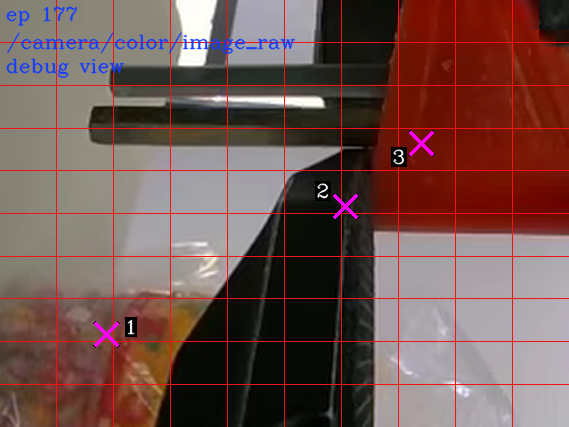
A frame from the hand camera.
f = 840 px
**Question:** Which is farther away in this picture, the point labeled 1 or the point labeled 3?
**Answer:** the point labeled 1

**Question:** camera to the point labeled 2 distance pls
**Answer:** 0.083 metres

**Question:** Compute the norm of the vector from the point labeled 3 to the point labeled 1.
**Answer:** 0.365 metres

